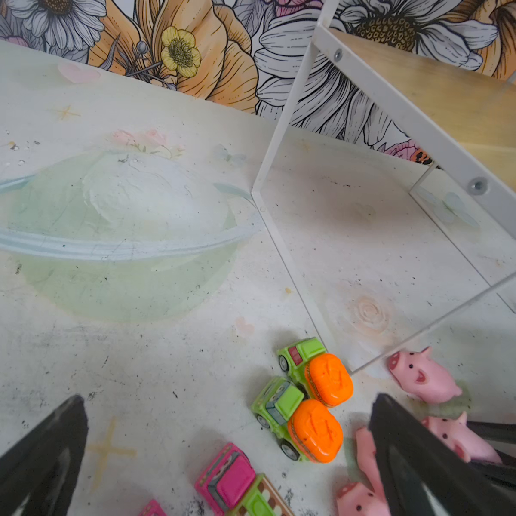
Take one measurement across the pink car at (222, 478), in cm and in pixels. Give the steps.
Physical span: about 2.5 cm
Edges: (208, 466), (243, 495)
Span in pixels = sqrt((243 - 208)^2 + (495 - 466)^2) = 45 px
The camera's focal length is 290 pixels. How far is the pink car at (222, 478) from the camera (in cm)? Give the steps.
Distance = focal length * physical span / span in pixels = 290 * 2.5 / 45 = 16.1 cm
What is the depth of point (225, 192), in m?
0.328
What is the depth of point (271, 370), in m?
0.219
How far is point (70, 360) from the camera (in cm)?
18.4
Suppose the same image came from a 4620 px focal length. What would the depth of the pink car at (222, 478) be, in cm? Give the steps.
Distance = focal length * physical span / span in pixels = 4620 * 2.5 / 45 = 256.7 cm
